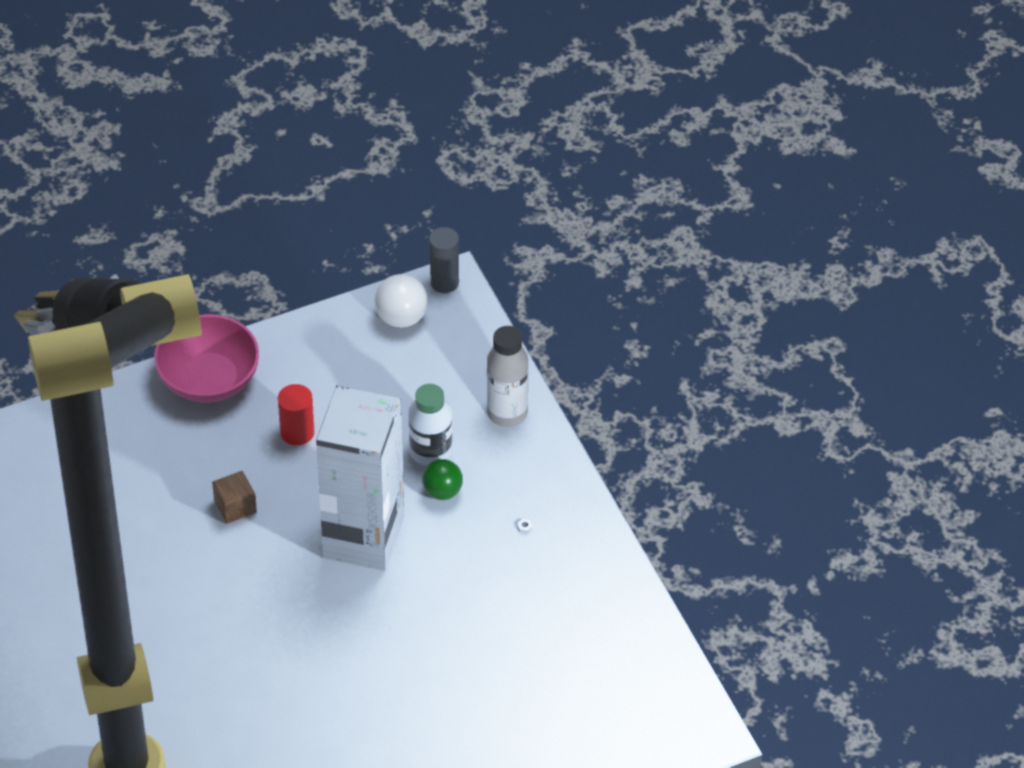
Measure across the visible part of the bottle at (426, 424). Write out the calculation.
Physical size: about 4.3 cm
Edges: (409, 424), (451, 424)
Apparent size = 451 - 409 = 42 px
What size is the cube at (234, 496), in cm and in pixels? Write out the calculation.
Physical size: about 4.4 cm
Edges: (227, 476), (242, 517)
Apparent size = sqrt((242 - 227)^2 + (517 - 476)^2) = 44 px
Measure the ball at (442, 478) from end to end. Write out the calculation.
Physical size: about 4.1 cm
Edges: (442, 459), (442, 499)
Apparent size = 499 - 459 = 40 px
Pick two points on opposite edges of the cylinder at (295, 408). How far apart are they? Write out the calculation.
Physical size: about 6.6 cm
Edges: (294, 384), (298, 445)
Apparent size = sqrt((298 - 294)^2 + (445 - 384)^2) = 61 px
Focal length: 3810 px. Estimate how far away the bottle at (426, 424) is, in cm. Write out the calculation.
Distance = focal length * physical size / apparent size = 3810 * 4.3 / 42 = 390.1 cm
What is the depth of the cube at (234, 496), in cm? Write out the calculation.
Distance = focal length * physical size / apparent size = 3810 * 4.4 / 44 = 381.0 cm
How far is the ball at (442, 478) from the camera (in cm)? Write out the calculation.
Distance = focal length * physical size / apparent size = 3810 * 4.1 / 40 = 390.5 cm
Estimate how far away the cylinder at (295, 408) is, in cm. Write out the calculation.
Distance = focal length * physical size / apparent size = 3810 * 6.6 / 61 = 412.2 cm
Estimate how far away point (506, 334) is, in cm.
393.1
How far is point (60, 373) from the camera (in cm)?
320.4
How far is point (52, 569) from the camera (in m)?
3.89
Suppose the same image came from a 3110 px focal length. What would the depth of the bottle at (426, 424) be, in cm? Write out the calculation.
Distance = focal length * physical size / apparent size = 3110 * 4.3 / 42 = 318.4 cm
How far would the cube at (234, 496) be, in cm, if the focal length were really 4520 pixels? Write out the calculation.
Distance = focal length * physical size / apparent size = 4520 * 4.4 / 44 = 452.0 cm
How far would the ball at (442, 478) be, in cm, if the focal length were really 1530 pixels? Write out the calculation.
Distance = focal length * physical size / apparent size = 1530 * 4.1 / 40 = 156.8 cm
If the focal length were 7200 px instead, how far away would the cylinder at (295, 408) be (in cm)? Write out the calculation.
Distance = focal length * physical size / apparent size = 7200 * 6.6 / 61 = 779.0 cm
